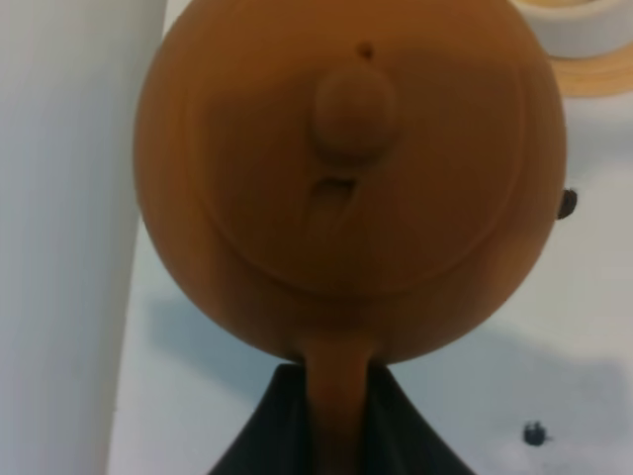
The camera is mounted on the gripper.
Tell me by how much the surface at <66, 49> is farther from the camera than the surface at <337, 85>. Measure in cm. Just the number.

20.8

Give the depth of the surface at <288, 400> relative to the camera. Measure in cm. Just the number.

10.2

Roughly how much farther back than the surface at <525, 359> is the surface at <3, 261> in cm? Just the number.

9.9

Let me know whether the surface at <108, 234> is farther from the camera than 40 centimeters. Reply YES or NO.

NO.

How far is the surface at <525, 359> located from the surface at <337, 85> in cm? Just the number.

14.7

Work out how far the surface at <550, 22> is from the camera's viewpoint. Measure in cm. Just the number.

18.4

